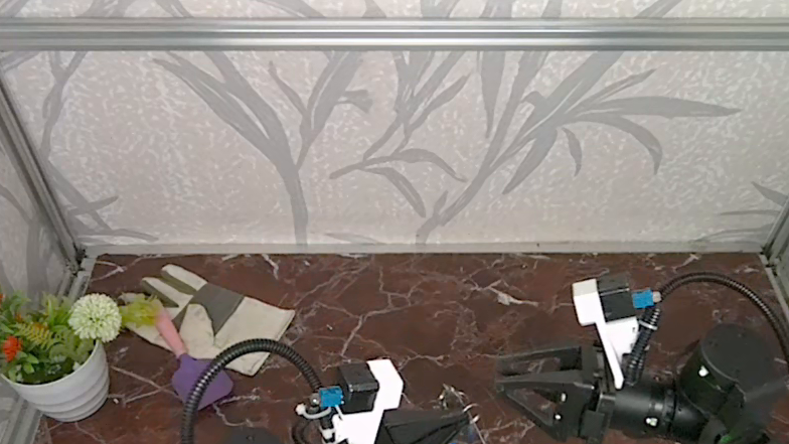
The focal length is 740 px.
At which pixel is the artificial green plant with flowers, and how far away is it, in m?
(41, 338), 0.884 m
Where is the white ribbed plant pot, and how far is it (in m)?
(73, 397), 0.976 m
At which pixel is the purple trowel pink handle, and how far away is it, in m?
(188, 371), 1.085 m
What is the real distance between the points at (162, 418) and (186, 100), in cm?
45.6
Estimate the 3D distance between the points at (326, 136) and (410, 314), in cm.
30.2
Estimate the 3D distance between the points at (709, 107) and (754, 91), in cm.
6.1
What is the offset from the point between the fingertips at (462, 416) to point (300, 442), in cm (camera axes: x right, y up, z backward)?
-14.0, -1.6, 4.4
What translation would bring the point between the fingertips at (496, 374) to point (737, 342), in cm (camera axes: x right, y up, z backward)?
18.1, 3.2, 9.0
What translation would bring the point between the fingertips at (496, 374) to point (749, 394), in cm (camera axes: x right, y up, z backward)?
17.5, -0.6, 12.2
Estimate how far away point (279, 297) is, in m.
1.179
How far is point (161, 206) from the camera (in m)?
1.218
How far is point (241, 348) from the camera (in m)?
0.540
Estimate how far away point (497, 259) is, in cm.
124.1
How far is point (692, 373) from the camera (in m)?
0.602
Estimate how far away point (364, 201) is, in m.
1.216
